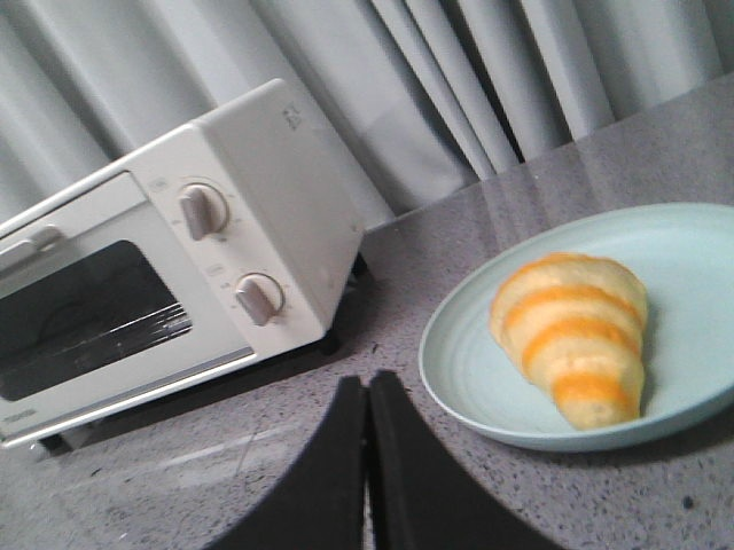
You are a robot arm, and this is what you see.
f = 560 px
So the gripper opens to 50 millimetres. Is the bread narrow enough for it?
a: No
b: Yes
a: No
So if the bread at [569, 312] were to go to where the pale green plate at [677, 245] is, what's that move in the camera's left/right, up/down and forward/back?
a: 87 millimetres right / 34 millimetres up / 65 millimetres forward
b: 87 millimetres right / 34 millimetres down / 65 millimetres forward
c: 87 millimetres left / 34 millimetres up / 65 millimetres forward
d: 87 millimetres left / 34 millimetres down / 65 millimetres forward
a: 87 millimetres right / 34 millimetres up / 65 millimetres forward
